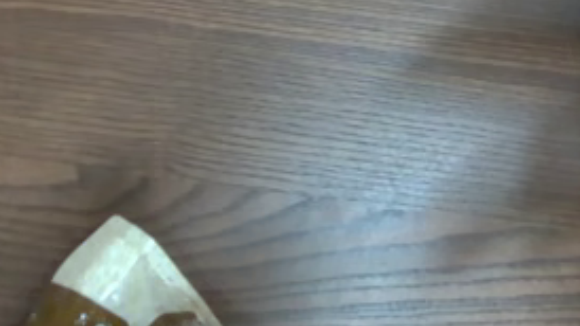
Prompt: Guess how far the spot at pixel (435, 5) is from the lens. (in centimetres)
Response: Its depth is about 41.3 centimetres.

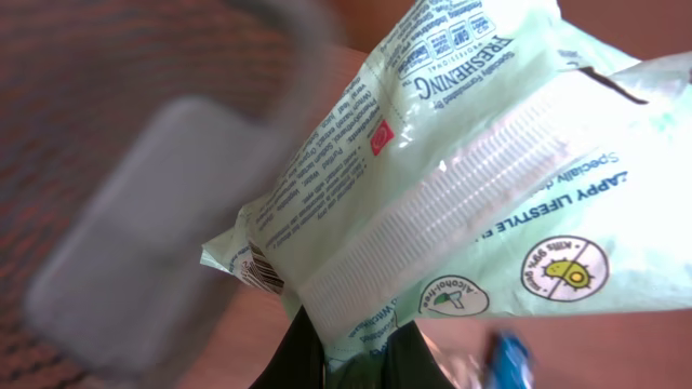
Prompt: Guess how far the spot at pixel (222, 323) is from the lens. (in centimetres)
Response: Its depth is about 45.9 centimetres.

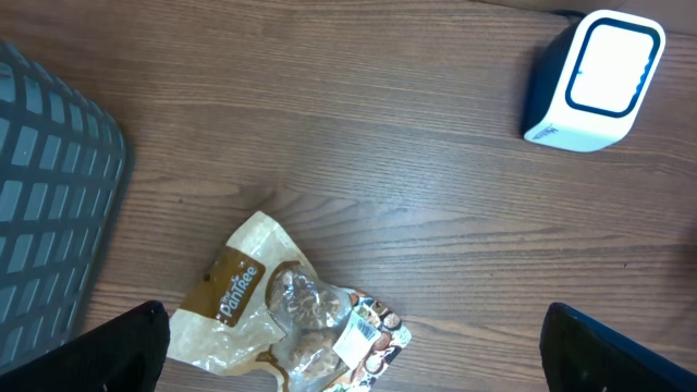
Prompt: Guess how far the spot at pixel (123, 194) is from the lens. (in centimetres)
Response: Its depth is about 38.9 centimetres.

